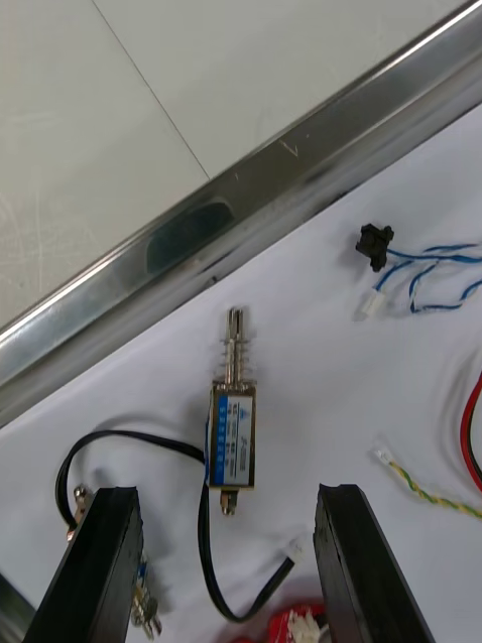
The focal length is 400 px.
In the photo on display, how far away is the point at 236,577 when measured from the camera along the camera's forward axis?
145mm

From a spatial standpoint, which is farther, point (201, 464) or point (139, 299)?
point (201, 464)

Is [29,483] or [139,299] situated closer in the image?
[139,299]

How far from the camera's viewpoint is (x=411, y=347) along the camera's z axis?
13.6 cm

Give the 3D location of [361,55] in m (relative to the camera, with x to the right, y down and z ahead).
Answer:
(0.037, -0.082, 0.120)

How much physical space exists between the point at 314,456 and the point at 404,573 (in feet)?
0.21

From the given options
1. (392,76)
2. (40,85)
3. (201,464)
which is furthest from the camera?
(201,464)

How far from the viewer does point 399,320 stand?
13.4 centimetres

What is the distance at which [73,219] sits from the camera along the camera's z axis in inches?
4.67

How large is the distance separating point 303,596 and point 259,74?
181 mm

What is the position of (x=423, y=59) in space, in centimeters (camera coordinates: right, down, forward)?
(4.3, -6.1, 9.1)

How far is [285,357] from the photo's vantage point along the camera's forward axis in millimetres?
131

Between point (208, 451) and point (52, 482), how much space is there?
0.06 m

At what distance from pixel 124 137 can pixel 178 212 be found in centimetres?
4.3

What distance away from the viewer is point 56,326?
93 millimetres

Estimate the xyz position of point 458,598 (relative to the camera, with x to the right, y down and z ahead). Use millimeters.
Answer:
(84, 108, 157)

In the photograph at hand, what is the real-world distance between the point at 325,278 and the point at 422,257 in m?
0.03

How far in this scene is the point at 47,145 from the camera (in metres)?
0.11

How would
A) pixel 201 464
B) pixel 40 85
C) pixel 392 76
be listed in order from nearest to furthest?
pixel 392 76 → pixel 40 85 → pixel 201 464

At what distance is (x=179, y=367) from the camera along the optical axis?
0.13 m

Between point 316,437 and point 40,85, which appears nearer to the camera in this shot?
point 40,85

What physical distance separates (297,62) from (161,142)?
0.158 ft

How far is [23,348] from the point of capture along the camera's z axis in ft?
0.31
